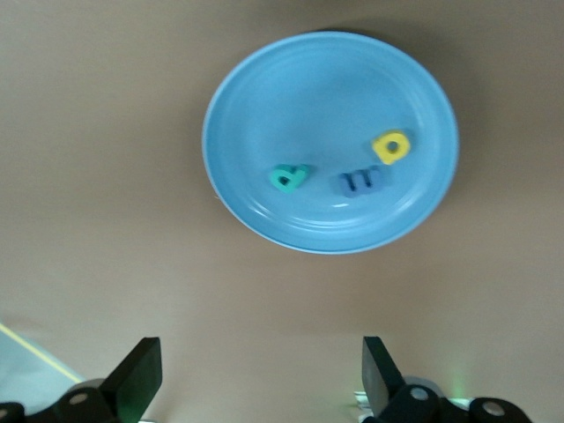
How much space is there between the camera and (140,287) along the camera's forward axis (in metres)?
0.45

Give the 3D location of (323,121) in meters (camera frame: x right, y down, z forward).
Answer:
(0.031, -0.074, 0.268)

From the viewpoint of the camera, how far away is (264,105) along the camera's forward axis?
0.869 feet

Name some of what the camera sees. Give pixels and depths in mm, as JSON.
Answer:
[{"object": "blue plate", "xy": [264, 88], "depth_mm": 255}]

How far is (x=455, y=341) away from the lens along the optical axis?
1.439ft

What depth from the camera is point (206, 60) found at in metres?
0.25

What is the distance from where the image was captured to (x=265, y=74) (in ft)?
0.81

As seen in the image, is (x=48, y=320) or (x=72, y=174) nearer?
(x=72, y=174)

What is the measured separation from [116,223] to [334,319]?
0.29m

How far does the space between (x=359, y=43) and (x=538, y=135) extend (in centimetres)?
15.9

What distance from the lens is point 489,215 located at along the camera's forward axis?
1.017 ft

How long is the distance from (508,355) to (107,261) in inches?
20.87

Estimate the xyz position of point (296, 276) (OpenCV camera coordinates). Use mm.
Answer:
(14, 71, 397)

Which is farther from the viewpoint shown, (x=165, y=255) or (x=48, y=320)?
(x=48, y=320)

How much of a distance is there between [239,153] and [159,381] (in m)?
0.19

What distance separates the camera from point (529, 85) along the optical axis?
23.7 cm

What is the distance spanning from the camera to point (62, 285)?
1.553 ft

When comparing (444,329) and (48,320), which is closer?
(444,329)
